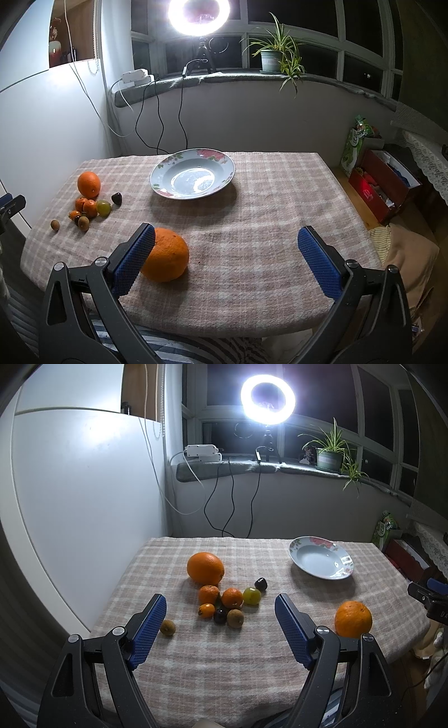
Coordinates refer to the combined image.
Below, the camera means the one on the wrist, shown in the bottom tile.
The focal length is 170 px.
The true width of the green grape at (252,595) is 3.3 cm.
